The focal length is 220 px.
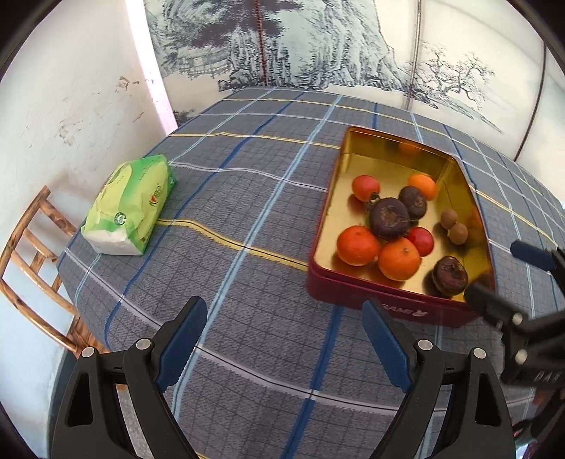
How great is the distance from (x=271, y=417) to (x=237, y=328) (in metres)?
0.08

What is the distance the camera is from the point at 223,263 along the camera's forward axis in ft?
0.68

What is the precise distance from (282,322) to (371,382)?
3.61 inches

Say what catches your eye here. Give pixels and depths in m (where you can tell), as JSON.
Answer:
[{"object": "green tissue pack", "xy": [131, 204], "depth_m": 0.202}, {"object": "wooden chair", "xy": [32, 268]}]

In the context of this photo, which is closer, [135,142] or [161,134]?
[135,142]

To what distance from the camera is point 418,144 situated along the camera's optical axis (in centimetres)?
24.8

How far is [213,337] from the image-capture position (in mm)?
165

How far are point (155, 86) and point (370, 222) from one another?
42.64 inches

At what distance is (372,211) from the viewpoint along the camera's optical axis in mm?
176

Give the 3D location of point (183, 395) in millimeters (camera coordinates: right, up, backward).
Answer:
(-84, -131, -132)

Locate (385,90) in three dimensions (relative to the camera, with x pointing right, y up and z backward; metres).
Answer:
(0.330, 0.483, -0.525)

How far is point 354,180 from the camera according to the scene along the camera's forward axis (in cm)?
23.7

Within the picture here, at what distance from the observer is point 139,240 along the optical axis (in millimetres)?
208

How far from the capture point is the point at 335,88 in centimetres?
58.1

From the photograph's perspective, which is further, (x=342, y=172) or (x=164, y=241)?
(x=342, y=172)

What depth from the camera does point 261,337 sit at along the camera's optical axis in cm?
16.5

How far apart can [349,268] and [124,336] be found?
0.746 feet

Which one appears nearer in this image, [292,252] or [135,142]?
[292,252]
